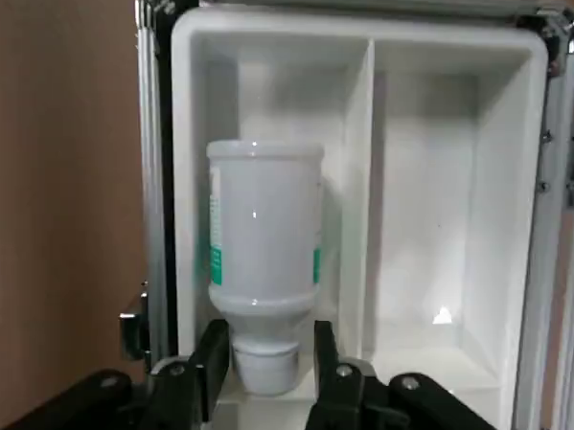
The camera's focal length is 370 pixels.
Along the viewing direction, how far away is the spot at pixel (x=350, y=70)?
Approximately 0.158 m.

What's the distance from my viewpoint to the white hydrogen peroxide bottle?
Approximately 0.125 m.

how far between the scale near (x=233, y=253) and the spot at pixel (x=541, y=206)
Can't see any scale.

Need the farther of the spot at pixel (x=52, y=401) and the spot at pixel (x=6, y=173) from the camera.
The spot at pixel (x=6, y=173).

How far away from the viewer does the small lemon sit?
No small lemon in view.

